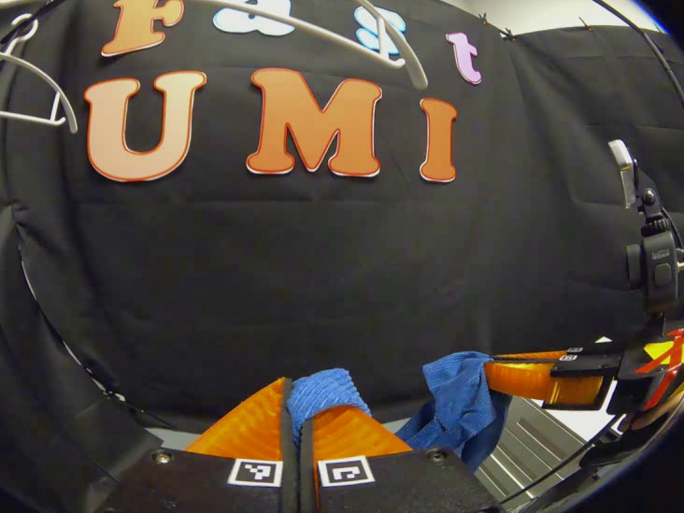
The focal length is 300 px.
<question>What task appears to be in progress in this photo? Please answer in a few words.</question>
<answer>Handling a blue cloth item</answer>
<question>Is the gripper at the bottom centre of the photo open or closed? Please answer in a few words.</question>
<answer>Closed, or nearly so</answer>
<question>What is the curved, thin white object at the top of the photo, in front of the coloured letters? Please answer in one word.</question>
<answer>Hanger</answer>
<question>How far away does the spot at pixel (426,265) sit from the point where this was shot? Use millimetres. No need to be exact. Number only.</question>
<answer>927</answer>
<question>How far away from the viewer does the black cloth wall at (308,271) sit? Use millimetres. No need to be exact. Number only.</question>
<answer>782</answer>
